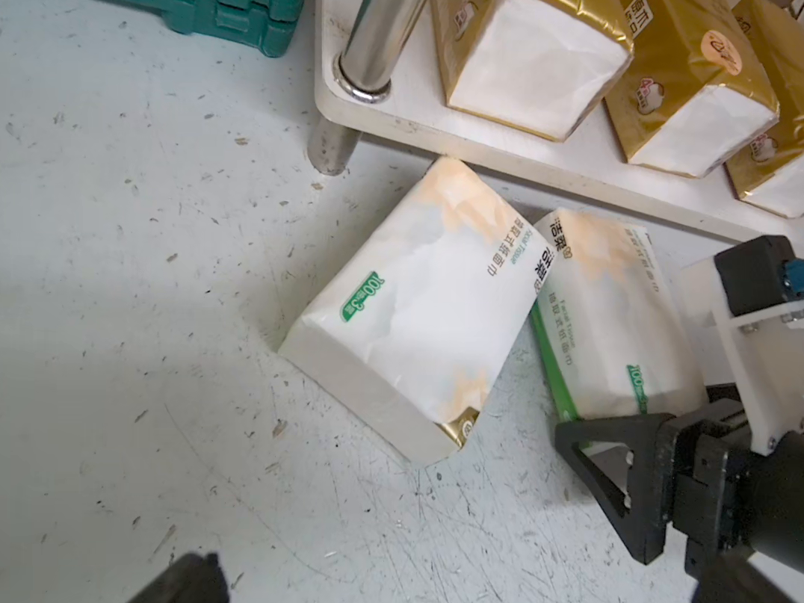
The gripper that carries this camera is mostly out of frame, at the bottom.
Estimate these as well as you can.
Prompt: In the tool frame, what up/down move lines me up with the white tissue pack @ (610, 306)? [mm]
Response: Move the gripper 50 mm down.

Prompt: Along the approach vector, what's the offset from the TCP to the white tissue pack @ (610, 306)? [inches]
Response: Approx. 7.8 in.

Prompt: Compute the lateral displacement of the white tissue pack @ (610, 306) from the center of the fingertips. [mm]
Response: It comes to 87 mm to the right.

